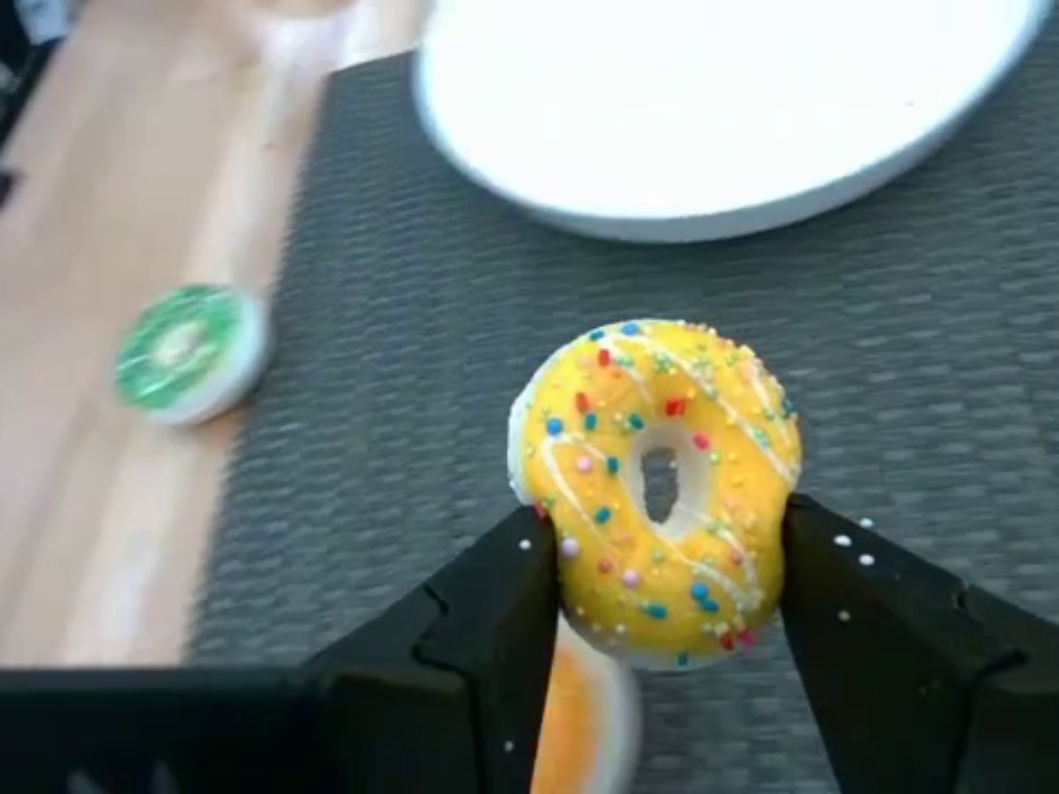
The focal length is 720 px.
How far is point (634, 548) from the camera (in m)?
0.093
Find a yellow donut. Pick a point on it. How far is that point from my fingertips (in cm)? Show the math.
Where the fingertips would meet: pixel (668, 525), depth ≈ 10.9 cm
Yellow donut: pixel (651, 387), depth ≈ 9.9 cm
Ahead = object depth - fingertip depth = 9.9 - 10.9 = -1.0 cm
Right of the fingertips ≈ -0.3 cm
Down from the fingertips ≈ -2.1 cm
Distance = √(ahead² + right² + down²) = √((-1.0)² + (-0.3)² + (-2.1)²) = 2.3 cm
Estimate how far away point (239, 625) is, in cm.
18.6
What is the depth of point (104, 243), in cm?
28.3
